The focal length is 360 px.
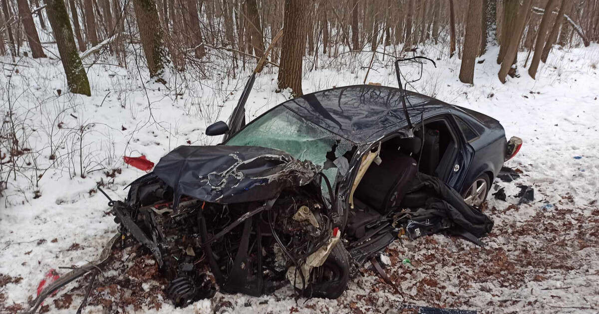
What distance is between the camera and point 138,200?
3.09 metres

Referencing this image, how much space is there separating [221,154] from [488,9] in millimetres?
10812

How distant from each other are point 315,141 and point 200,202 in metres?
1.15

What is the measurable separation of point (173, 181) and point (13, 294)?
163cm

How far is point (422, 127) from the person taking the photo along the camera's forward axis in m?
3.61

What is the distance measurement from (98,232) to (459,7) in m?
17.1

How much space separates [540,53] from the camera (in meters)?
9.44

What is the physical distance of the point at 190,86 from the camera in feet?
25.4

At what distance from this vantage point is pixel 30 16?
9.38 m

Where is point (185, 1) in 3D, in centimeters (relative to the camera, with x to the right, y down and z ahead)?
(-381, -523, 1202)

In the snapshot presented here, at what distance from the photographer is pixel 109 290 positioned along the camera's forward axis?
2.86m

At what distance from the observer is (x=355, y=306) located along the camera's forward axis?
9.45ft

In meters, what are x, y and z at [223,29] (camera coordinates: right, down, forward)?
(-2.39, -4.04, 11.30)

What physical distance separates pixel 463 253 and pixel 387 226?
0.83 meters

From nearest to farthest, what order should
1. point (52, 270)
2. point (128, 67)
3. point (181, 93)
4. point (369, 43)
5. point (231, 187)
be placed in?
point (231, 187)
point (52, 270)
point (181, 93)
point (128, 67)
point (369, 43)

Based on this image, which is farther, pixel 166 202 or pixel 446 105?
pixel 446 105

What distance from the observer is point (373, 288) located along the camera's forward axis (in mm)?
3070

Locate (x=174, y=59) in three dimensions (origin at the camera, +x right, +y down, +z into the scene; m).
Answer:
(-2.75, -2.16, 7.89)

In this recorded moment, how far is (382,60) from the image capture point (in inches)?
449

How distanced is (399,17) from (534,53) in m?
5.50

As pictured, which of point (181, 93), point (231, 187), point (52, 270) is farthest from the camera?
point (181, 93)

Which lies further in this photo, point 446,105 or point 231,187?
point 446,105

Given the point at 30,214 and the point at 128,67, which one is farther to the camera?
the point at 128,67
